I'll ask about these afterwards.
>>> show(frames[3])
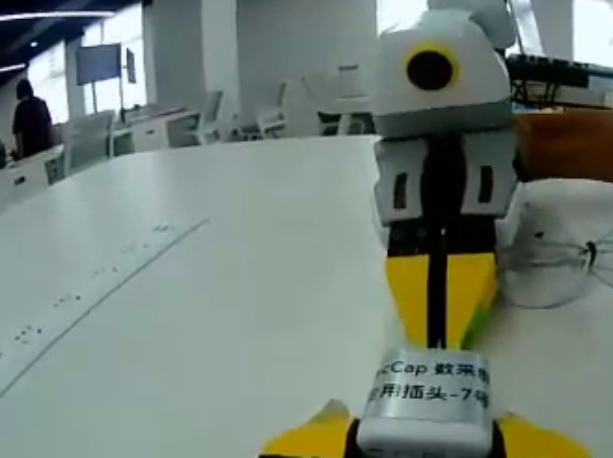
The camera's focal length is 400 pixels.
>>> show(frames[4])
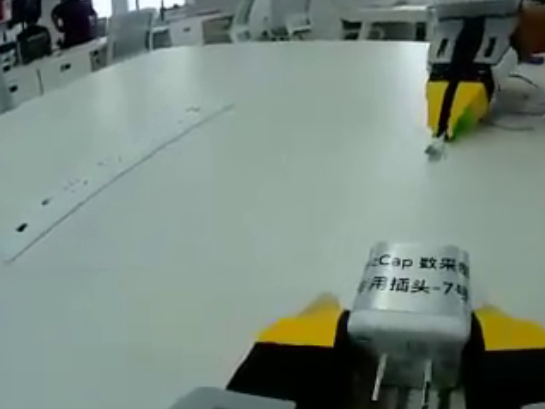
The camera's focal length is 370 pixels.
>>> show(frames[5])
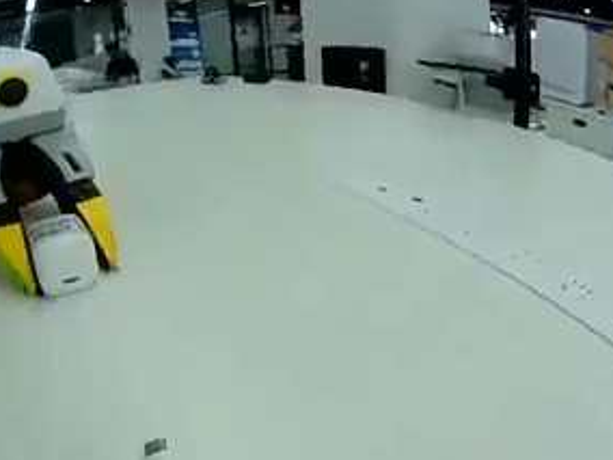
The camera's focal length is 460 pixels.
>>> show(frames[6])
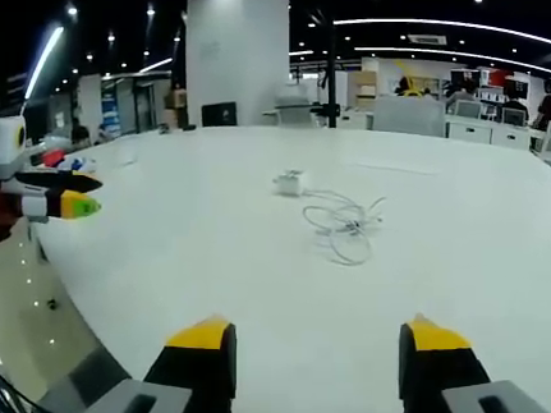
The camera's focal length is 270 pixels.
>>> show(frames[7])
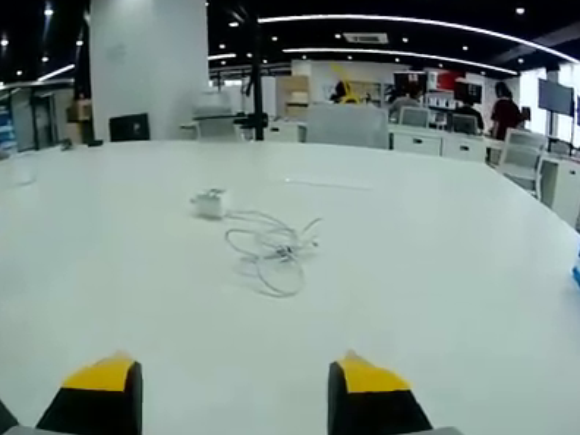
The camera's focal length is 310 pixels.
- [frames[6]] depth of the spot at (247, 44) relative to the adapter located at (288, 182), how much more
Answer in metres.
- 2.268 m
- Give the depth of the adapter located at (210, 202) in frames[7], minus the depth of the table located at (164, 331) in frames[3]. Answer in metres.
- 0.209 m
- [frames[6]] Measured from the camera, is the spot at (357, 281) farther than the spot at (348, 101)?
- no
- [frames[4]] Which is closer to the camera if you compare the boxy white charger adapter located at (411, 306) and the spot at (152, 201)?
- the boxy white charger adapter located at (411, 306)
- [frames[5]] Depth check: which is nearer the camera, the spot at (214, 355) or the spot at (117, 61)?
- the spot at (214, 355)
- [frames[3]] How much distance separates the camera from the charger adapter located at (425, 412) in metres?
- 0.088 m
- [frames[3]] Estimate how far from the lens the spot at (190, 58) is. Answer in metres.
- 4.028 m
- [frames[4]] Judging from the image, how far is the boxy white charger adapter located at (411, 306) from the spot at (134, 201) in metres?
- 0.216 m
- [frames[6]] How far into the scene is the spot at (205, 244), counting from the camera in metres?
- 0.321 m
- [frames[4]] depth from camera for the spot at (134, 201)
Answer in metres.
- 0.255 m
